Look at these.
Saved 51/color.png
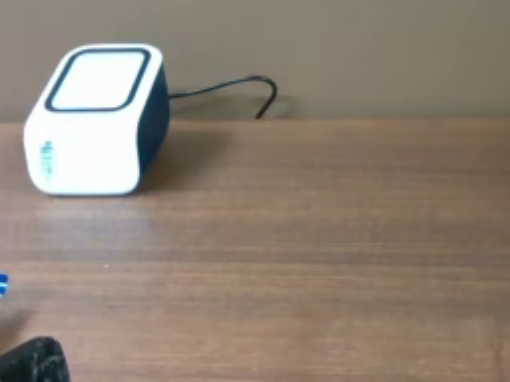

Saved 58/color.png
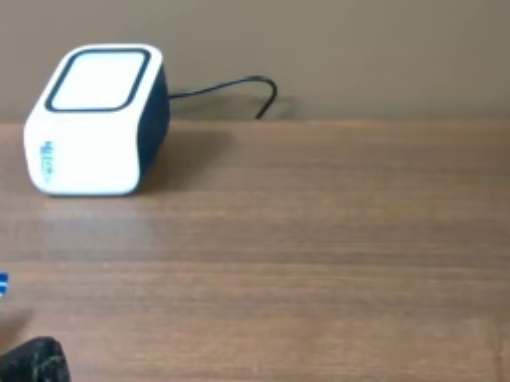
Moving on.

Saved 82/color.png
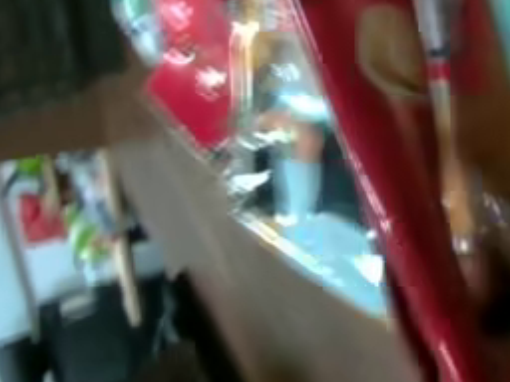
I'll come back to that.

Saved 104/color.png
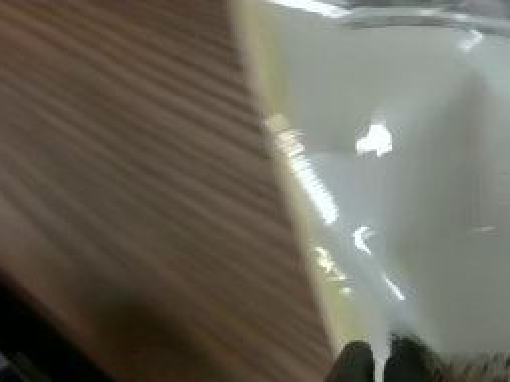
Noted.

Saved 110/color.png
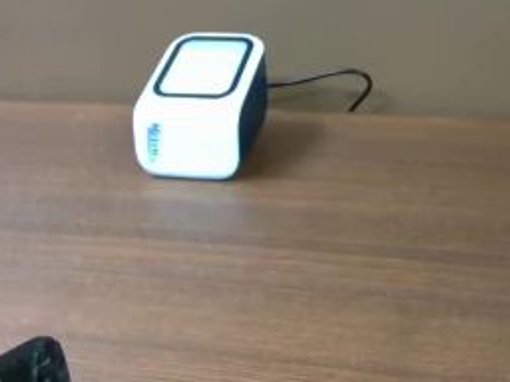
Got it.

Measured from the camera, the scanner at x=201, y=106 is 52.4 cm away.
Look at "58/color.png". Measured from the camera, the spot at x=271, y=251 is 44.5 cm away.
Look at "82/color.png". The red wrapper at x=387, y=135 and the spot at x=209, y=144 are 13.8 cm apart.
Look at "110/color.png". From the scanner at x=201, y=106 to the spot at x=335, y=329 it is 22.7 cm.
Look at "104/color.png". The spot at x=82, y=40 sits 20.1 cm from the camera.
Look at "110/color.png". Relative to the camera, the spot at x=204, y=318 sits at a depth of 39.6 cm.
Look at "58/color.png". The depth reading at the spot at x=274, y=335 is 37.6 cm.
